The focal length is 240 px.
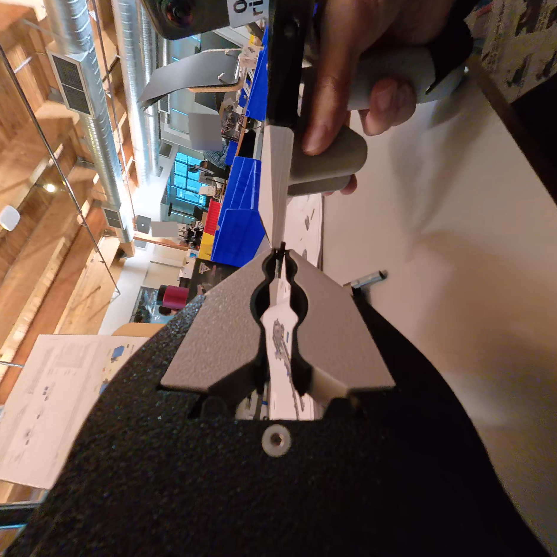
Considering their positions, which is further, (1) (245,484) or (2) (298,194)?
(2) (298,194)

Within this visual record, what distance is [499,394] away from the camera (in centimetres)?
10.3

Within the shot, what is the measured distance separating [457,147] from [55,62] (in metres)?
4.398

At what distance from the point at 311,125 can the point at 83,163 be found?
20.906 ft

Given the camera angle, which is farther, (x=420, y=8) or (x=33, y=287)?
(x=33, y=287)

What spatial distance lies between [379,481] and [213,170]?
13.650 ft

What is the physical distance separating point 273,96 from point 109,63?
6503 mm

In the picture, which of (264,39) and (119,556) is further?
(264,39)

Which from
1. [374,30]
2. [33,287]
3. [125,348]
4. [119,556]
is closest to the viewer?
[119,556]

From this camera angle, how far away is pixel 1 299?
3451 millimetres

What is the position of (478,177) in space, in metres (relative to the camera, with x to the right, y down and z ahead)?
(0.109, -0.055, 0.130)

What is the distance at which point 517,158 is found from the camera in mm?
114

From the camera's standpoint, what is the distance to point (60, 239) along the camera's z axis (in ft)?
13.291

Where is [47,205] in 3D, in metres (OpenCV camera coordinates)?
(-3.959, -1.245, 4.101)

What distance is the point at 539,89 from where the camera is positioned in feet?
0.384

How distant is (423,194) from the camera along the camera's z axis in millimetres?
162

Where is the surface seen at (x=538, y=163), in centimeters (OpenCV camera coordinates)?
(12.0, -5.3, 10.9)

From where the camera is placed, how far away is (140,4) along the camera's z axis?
13.682 ft

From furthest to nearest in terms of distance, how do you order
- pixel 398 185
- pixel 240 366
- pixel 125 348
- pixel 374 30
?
pixel 125 348 → pixel 398 185 → pixel 374 30 → pixel 240 366

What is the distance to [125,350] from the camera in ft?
1.776

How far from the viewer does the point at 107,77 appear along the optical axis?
4.209 metres

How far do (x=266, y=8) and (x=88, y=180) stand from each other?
6.025 meters

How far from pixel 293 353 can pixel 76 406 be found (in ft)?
2.139
